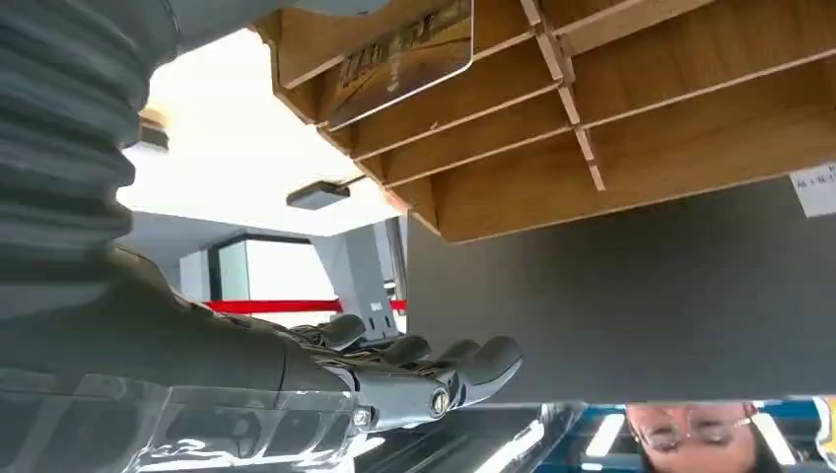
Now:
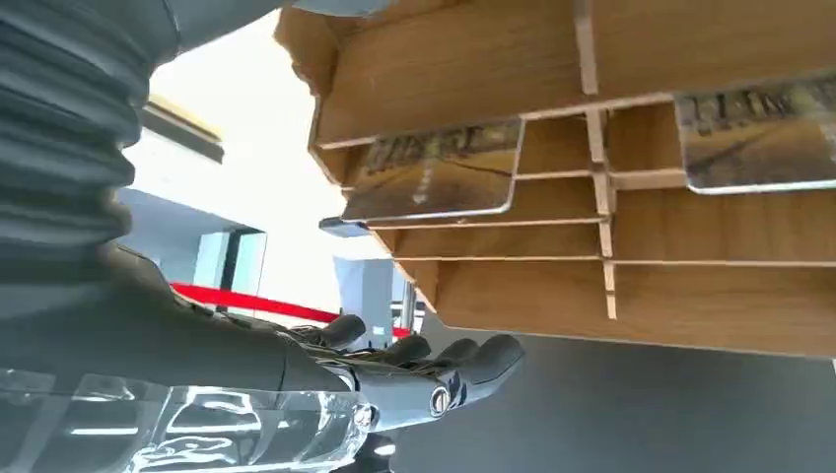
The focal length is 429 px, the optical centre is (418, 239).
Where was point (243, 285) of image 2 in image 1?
[233, 294]
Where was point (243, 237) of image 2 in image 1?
[222, 252]
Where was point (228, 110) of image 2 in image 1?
[167, 88]
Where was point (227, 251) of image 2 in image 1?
[209, 268]
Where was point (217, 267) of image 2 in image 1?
[203, 285]
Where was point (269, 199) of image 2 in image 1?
[235, 186]
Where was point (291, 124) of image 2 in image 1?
[236, 89]
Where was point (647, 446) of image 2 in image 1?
[653, 313]
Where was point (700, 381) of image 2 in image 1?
[690, 240]
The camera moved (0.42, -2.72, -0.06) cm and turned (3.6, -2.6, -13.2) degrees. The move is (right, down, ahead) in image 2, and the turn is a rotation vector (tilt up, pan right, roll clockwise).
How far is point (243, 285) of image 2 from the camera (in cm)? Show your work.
Same point in image 1: (233, 294)
Lens distortion: small
Corrected for the turn = (233, 294) rotated by (-3.6, 2.6, 13.2) degrees = (244, 279)
Disparity in y = 279 − 285 = -6 px, too small to triangulate
Depth ≈ 348.6 cm
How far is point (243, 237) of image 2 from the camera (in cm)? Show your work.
Same point in image 1: (222, 252)
Lens distortion: small
Corrected for the turn = (222, 252) rotated by (-3.6, 2.6, 13.2) degrees = (244, 236)
Disparity in x = 244 − 243 = 1 px, too small to triangulate
Depth ≈ 365.6 cm
